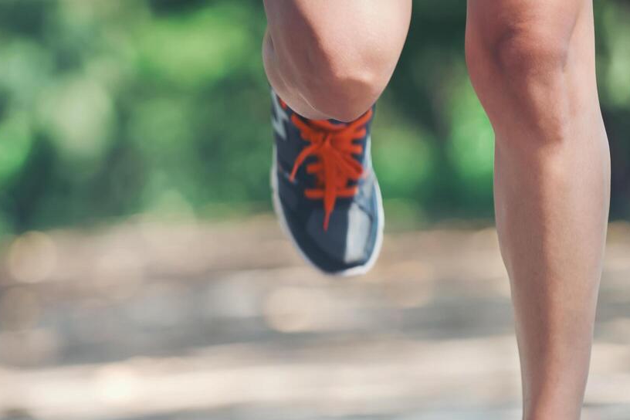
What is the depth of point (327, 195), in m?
3.67
